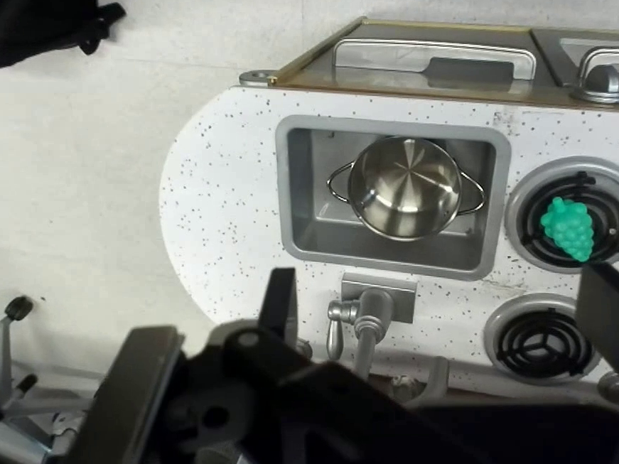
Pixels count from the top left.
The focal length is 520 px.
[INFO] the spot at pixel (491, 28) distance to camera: 38 in
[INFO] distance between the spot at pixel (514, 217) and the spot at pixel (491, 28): 23 in
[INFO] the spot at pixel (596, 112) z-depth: 19 in
